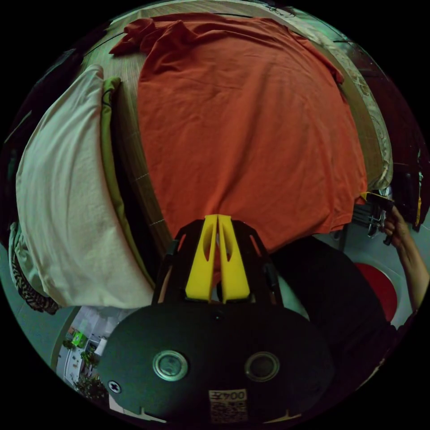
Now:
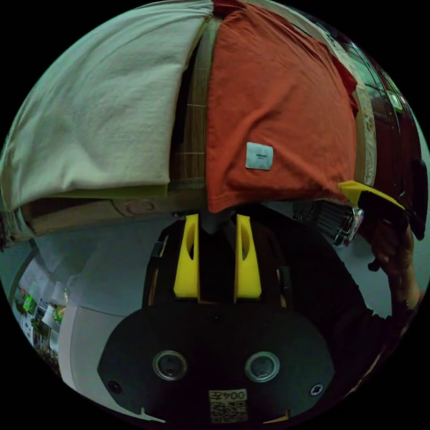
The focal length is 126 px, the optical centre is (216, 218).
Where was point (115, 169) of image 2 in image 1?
[127, 300]
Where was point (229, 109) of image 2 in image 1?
[188, 203]
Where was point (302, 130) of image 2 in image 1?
[290, 165]
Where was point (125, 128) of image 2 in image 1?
[117, 281]
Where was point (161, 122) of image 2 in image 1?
[134, 273]
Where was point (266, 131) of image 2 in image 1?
[239, 203]
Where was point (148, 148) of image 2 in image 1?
[138, 290]
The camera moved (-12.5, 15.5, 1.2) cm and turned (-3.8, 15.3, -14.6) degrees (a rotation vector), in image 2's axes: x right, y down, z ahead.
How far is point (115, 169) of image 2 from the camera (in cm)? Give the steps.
In image 1: (127, 300)
Lens distortion: too large to triangulate
Depth by eye ≈ 11.8 cm
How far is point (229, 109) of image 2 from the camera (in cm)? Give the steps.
In image 1: (188, 203)
Lens distortion: too large to triangulate
Depth by eye ≈ 19.5 cm
